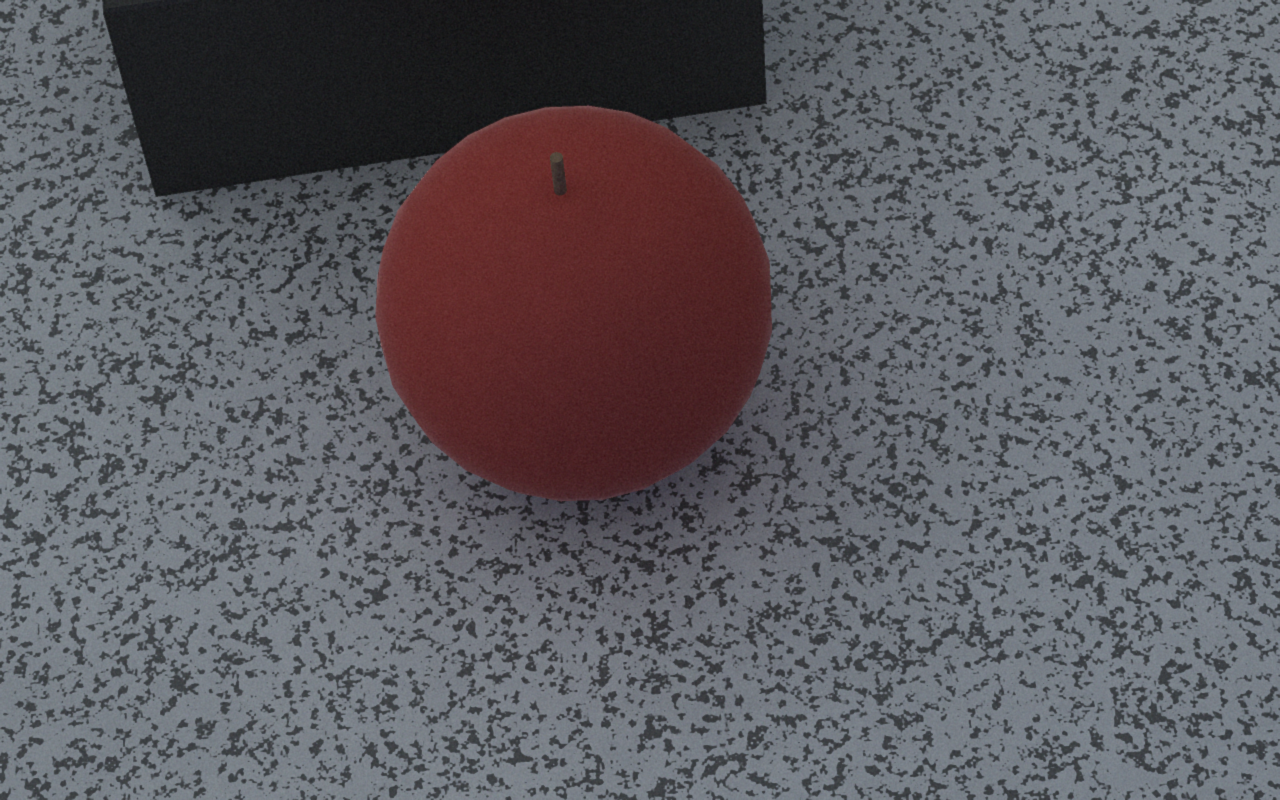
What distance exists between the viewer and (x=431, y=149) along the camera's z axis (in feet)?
2.421

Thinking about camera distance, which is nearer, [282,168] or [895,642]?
[895,642]

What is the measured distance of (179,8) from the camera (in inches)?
27.12

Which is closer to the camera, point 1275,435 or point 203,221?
point 1275,435

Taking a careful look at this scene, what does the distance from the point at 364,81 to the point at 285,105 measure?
18 millimetres

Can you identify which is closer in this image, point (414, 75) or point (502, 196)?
point (502, 196)

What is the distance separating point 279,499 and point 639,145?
0.111 m

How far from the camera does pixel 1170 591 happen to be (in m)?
0.665

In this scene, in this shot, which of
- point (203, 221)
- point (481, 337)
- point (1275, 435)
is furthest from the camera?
point (203, 221)

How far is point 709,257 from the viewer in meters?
0.641

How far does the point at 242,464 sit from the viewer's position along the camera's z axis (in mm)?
696

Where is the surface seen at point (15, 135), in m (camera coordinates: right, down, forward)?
(-0.142, -0.060, 0.751)

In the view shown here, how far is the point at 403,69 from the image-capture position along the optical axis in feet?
2.345

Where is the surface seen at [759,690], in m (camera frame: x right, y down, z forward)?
(0.024, 0.058, 0.658)

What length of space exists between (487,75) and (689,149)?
79 mm

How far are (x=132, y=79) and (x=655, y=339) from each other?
14.4 cm

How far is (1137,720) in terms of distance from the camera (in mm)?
649

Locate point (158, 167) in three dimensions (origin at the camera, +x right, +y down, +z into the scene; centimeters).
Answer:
(-10.6, -5.1, 72.9)

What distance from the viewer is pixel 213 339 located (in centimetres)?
71.5

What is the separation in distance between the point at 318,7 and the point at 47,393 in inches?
4.00

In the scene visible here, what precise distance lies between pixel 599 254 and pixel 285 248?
11.9cm

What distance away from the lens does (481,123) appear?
73.3 centimetres

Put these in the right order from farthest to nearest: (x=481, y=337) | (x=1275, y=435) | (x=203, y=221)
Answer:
(x=203, y=221) > (x=1275, y=435) > (x=481, y=337)
